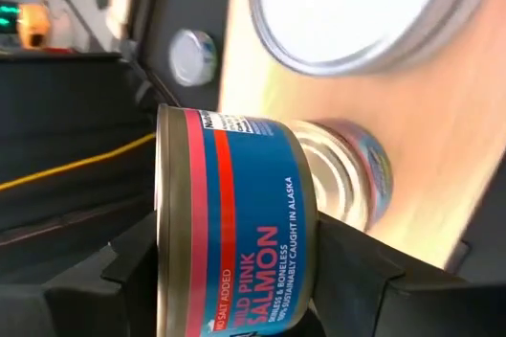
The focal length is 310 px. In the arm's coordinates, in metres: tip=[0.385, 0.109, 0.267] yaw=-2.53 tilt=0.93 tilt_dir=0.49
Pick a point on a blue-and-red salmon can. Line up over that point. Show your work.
Blue-and-red salmon can: at (235, 222)
Where the gripper would land: (365, 178)
Offset right in the image ~ 0.020 m (measured parallel to the ground, though from here the point appears left of the landing spot)
Offset up in the image ~ 0.013 m (measured parallel to the ground, though from here the point appears below the landing spot)
Image right, in the arm's axes = (cos(yaw), sin(yaw)) = (cos(-2.53), sin(-2.53)) = (-0.819, -0.574)
Image up, in the arm's axes = (-sin(yaw), cos(yaw)) = (0.574, -0.819)
Move = offset right * image right + offset up * image up = 0.020 * (-0.819, -0.574) + 0.013 * (0.574, -0.819) = (-0.009, -0.022) m
New position = tip + move = (0.385, 0.109) + (-0.009, -0.022) = (0.376, 0.087) m
Distance to move = sqrt((-0.009)**2 + (-0.022)**2) = 0.024 m
Lined up to begin with (within 0.02 m)? 0.024 >= 0.02, so no
